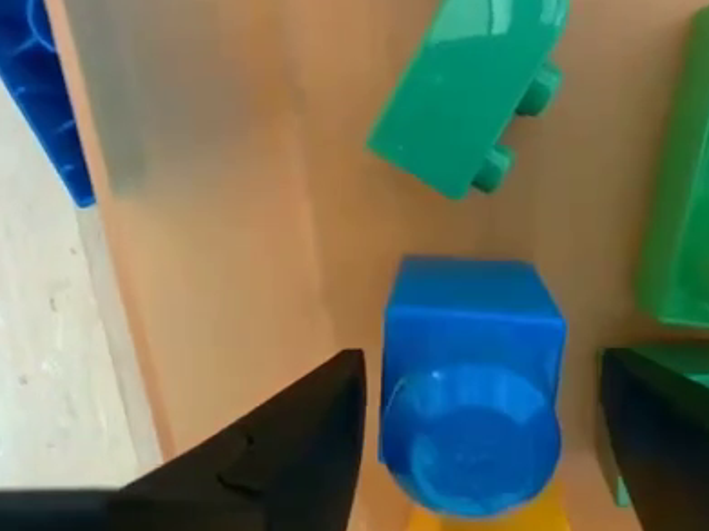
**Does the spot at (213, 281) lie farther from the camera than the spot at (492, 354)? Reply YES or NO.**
YES

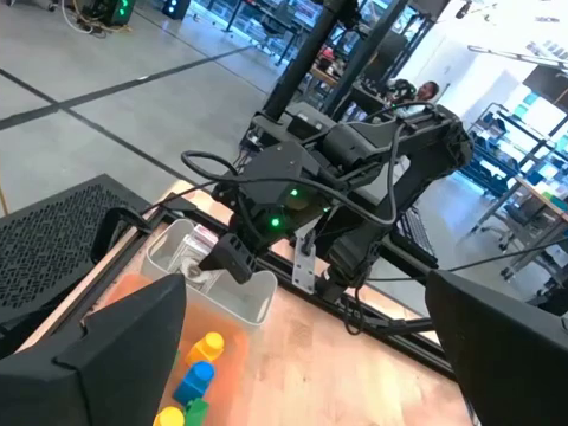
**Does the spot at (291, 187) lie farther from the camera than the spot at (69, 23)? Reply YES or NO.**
NO

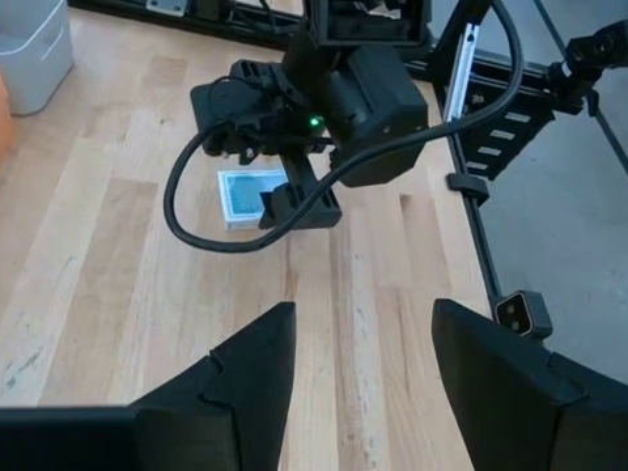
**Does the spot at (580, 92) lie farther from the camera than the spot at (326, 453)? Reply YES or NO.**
YES

